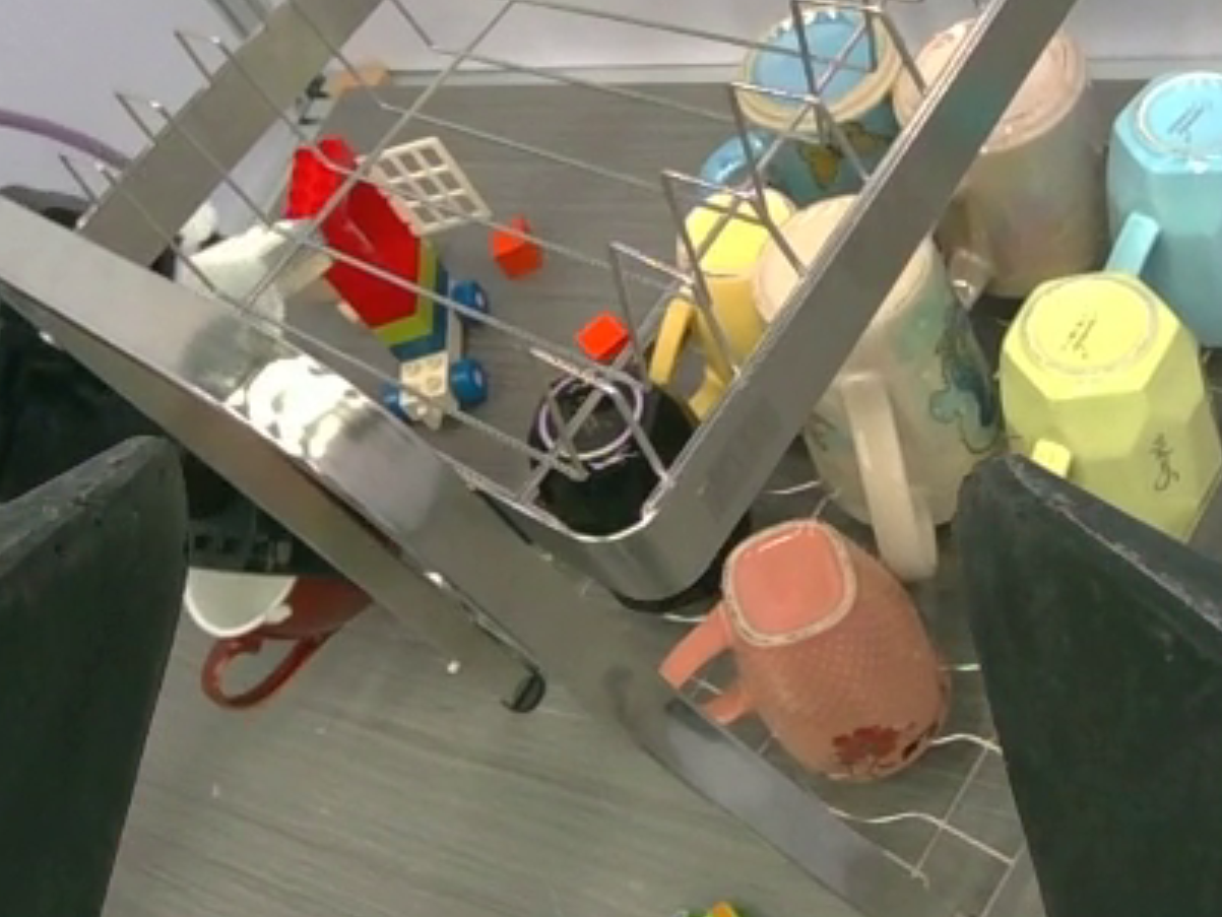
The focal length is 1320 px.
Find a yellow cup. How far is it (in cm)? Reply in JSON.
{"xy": [1110, 397], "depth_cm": 48.5}
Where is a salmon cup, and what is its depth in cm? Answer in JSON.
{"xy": [833, 647], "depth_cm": 48.7}
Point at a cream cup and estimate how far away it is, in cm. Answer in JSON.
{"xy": [888, 373], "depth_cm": 52.3}
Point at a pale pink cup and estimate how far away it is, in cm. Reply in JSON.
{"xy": [1025, 169], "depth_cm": 58.1}
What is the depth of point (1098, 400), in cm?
48.6
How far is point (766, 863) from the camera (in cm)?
59.1
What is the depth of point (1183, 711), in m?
0.093
